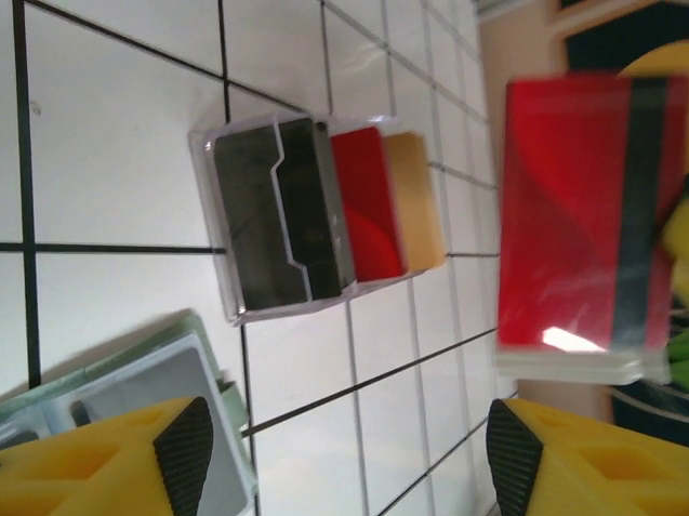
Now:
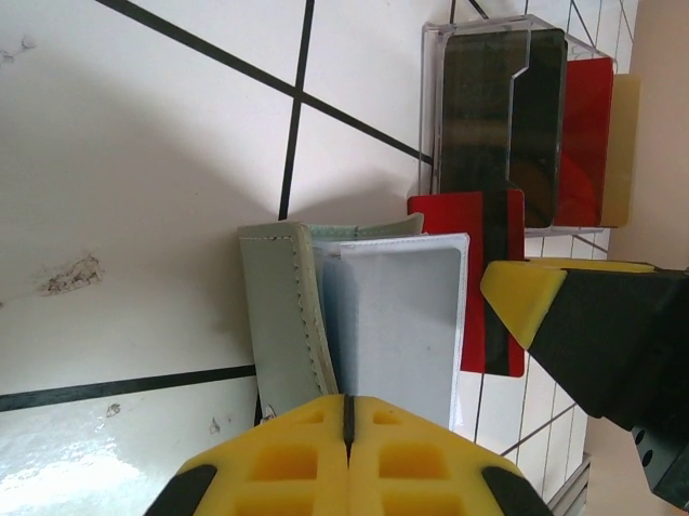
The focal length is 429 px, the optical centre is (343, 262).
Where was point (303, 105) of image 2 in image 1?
[38, 255]
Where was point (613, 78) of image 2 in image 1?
[383, 141]
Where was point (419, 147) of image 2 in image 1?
[209, 243]
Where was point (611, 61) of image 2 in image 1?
[378, 127]
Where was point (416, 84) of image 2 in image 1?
[193, 188]
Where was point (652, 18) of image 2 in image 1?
[493, 38]
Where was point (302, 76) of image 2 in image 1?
[30, 225]
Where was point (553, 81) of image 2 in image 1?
[310, 165]
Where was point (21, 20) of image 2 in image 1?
out of view
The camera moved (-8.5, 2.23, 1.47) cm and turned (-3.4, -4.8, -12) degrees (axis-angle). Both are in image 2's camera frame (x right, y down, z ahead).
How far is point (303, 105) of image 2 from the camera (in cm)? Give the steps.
Match in image 1: (38, 255)
Lens distortion: small
Corrected for the turn = (38, 255) rotated by (3.4, 4.8, 12) degrees = (97, 174)
Disparity in x = 97 − 303 = -206 px
Pixels from centre = 97 − 343 = -246 px
Depth = (focal length × move right − pixels from centre × move ahead) / disparity = (429 × (-8.5) − (-246) × 1.47) / (-206) = (-3646.5 − (-361.62)) / (-206) = -3284.88 / (-206) = 15.9 cm
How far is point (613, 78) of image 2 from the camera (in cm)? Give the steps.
Match in image 1: (383, 141)
Lens distortion: small
Corrected for the turn = (383, 141) rotated by (3.4, 4.8, 12) degrees = (448, 127)
Disparity in x = 448 − 613 = -165 px
Pixels from centre = 448 − 343 = 105 px
Depth = (focal length × move right − pixels from centre × move ahead) / disparity = (429 × (-8.5) − 105 × 1.47) / (-165) = (-3646.5 − 154.35) / (-165) = -3800.85 / (-165) = 23.0 cm
